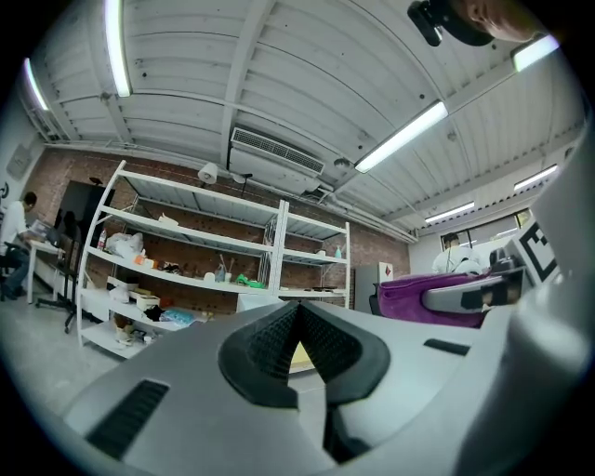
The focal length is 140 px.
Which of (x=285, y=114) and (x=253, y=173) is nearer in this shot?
(x=285, y=114)

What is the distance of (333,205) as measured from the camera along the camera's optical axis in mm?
2527

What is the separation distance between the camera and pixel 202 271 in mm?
1562

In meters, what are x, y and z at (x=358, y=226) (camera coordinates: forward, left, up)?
(3.173, -1.435, 0.193)

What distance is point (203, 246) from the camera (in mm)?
1633

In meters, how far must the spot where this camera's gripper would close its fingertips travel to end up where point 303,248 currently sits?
2.233

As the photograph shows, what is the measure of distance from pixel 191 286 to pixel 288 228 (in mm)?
1538

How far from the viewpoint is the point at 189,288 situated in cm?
144.9

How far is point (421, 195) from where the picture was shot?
2420 mm

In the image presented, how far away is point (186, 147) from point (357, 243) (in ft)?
12.391

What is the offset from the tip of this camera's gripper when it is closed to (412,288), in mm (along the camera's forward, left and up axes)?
(34, -138, -16)

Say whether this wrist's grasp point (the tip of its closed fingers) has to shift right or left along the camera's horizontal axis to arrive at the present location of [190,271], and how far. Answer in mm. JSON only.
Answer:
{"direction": "left", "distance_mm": 972}

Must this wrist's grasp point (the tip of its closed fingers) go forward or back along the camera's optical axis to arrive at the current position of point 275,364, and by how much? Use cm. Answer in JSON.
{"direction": "back", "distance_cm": 4.3}

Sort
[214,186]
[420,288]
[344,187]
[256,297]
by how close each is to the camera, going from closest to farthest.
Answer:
[420,288]
[256,297]
[214,186]
[344,187]

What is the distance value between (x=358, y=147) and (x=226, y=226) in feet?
7.100

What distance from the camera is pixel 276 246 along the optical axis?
1.416 meters

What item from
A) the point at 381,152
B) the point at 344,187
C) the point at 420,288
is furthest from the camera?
the point at 344,187

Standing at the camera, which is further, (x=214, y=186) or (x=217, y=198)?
(x=214, y=186)

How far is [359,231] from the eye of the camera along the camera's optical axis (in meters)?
3.140

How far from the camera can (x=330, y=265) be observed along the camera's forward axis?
94.02 inches

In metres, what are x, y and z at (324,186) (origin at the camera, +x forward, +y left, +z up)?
(2.293, -0.460, 0.819)

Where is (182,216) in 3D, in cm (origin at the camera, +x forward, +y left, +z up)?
(158.9, 156.2, 24.9)

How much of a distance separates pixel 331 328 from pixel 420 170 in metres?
2.964

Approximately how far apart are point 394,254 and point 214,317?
456.2cm

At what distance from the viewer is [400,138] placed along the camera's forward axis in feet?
3.673

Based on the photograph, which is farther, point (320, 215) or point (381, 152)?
point (320, 215)

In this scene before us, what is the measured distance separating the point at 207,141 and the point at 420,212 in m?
4.906
